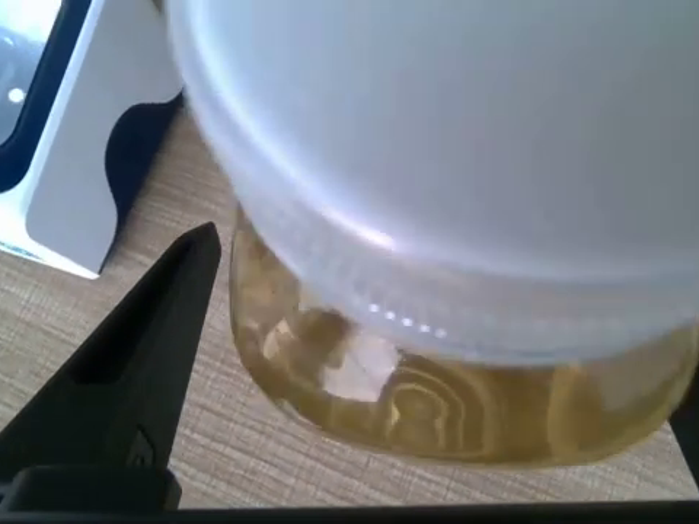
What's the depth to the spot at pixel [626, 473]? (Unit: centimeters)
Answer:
17.6
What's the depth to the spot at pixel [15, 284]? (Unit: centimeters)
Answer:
21.2
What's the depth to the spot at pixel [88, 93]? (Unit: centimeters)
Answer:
16.3
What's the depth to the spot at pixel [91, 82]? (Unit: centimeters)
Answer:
16.2
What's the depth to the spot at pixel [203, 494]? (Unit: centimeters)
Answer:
18.6
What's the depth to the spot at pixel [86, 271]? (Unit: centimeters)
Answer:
19.5
